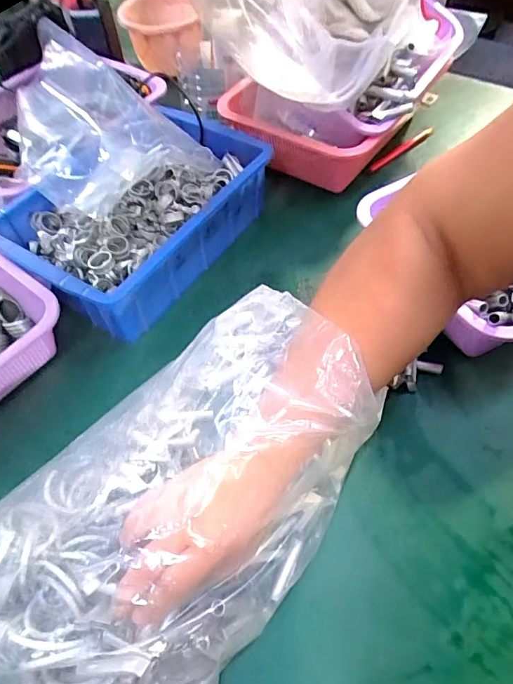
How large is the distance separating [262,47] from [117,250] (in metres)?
0.275

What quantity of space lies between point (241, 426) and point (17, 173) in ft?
1.463

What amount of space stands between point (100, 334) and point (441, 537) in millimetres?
393

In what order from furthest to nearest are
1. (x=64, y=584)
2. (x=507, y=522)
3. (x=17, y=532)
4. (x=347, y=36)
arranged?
(x=347, y=36)
(x=507, y=522)
(x=17, y=532)
(x=64, y=584)

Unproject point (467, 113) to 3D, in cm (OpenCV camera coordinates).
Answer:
(32.6, -35.0, 73.6)

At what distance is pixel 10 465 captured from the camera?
0.405 m

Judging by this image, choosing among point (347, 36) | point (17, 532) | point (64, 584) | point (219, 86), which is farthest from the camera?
point (219, 86)

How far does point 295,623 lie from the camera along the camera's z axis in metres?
0.330

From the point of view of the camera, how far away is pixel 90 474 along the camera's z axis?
373 mm

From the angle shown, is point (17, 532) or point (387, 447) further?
point (387, 447)

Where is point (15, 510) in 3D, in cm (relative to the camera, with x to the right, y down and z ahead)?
(-19.3, 13.5, 34.5)

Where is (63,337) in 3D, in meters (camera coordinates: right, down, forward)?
(-0.213, -0.003, 0.492)

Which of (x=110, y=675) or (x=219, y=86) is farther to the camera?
(x=219, y=86)

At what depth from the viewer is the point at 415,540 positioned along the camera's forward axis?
36.3 centimetres

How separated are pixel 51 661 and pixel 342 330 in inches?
10.99

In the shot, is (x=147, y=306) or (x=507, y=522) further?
(x=147, y=306)

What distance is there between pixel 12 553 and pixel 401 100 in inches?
23.82

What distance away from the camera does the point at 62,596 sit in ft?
0.993

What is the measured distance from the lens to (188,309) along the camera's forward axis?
497 millimetres

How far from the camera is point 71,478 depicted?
0.370m

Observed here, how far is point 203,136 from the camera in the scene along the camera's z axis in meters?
0.567

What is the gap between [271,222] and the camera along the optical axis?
0.604 m

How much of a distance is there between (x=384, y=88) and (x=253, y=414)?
17.13 inches
